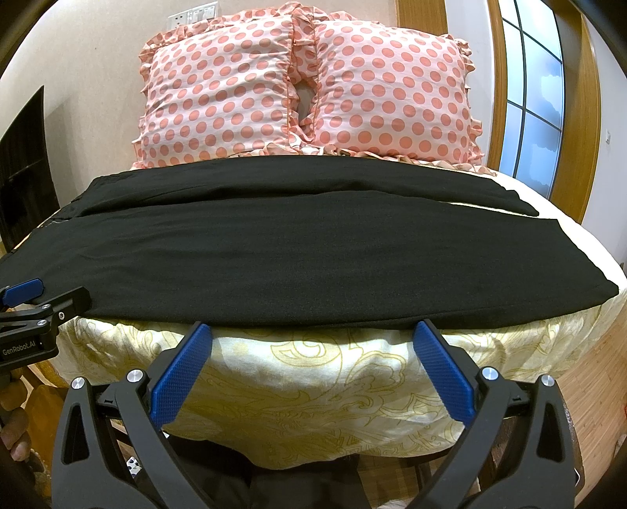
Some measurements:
Pixel <163, 153> is at a depth of 48 cm.
Along the camera's viewing axis, pixel <441, 385> is 7 cm out.
From the lens, pixel <468, 80> is about 48 cm away.
The depth of pixel <455, 161> exceeds that of pixel <299, 195> by 20 cm.
